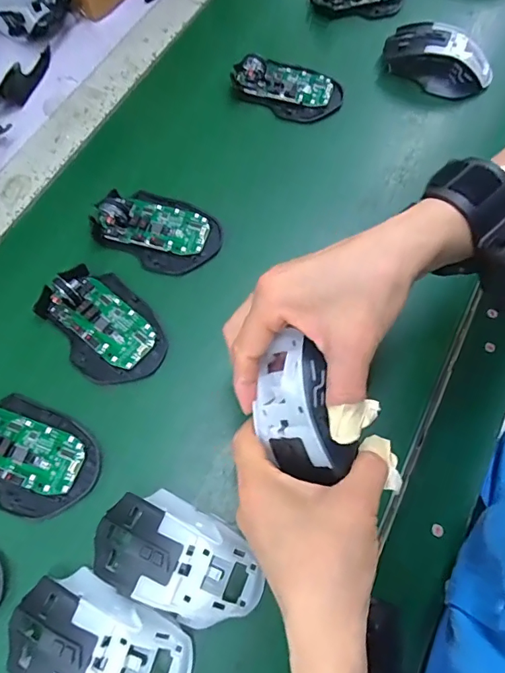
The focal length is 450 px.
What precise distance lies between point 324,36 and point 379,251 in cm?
42.4

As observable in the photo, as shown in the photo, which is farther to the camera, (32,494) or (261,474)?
(32,494)

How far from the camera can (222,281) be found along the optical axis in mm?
404

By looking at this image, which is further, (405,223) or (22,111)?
(22,111)

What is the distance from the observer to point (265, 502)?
0.236 metres

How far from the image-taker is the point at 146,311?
1.270 ft

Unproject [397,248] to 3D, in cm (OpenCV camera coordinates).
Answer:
(7.4, -4.5, 23.2)

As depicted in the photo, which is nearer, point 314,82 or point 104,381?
point 104,381

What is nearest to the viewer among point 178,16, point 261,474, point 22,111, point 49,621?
point 261,474

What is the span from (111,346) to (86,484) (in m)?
0.106

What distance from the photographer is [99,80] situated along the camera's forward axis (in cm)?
49.1

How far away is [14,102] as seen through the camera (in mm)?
472

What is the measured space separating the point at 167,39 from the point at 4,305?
37.0 centimetres

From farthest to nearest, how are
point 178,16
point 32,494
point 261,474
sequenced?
1. point 178,16
2. point 32,494
3. point 261,474

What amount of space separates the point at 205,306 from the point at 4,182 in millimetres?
240

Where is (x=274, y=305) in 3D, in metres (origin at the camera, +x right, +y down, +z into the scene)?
(0.012, -0.017, 0.245)

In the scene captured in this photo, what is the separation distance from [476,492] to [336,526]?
195mm

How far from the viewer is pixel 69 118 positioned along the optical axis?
1.542ft

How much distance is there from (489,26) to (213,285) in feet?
1.496

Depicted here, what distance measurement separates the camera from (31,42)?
1.647 ft

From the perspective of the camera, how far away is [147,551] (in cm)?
29.0

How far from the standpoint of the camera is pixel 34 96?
478 mm

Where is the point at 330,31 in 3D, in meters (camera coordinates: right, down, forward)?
(0.091, -0.354, 0.528)
